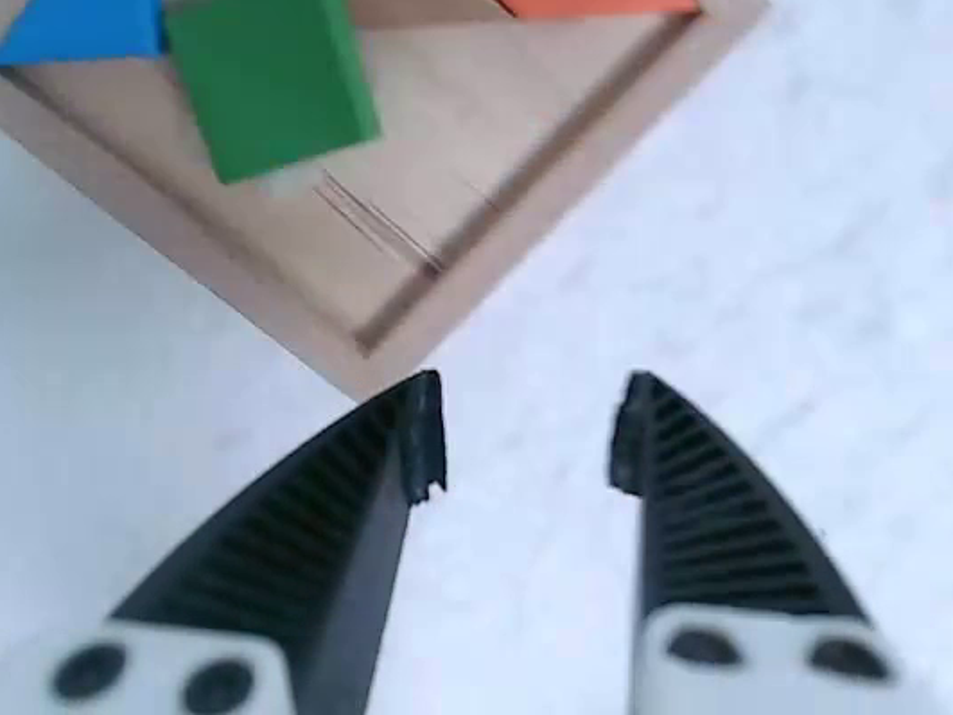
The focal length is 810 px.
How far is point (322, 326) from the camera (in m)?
0.20
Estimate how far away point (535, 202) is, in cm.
18.9
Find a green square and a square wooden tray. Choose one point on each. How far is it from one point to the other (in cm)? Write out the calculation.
Green square: pixel (264, 51), depth ≈ 17.3 cm
Square wooden tray: pixel (356, 255), depth ≈ 19.1 cm
Offset across the image ≈ 4.6 cm
Depth offset = 19.1 - 17.3 = 1.8 cm
Distance = √(offset across the image² + depth offset²) = √(4.6² + 1.8²) = 4.9 cm
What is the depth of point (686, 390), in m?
0.21
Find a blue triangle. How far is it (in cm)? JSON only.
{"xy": [97, 9], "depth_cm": 16.9}
